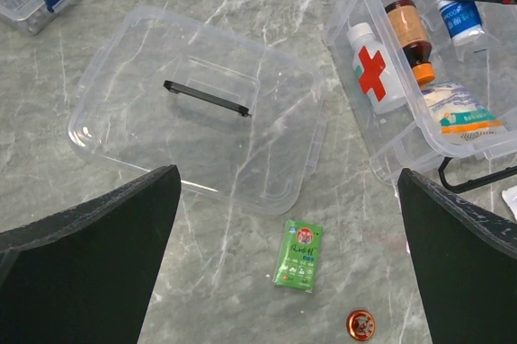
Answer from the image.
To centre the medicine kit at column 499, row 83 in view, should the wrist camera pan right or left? right
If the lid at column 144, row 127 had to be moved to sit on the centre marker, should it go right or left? right
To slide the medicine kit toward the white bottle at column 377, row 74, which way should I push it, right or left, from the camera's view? left
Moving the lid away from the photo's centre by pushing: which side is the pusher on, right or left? right
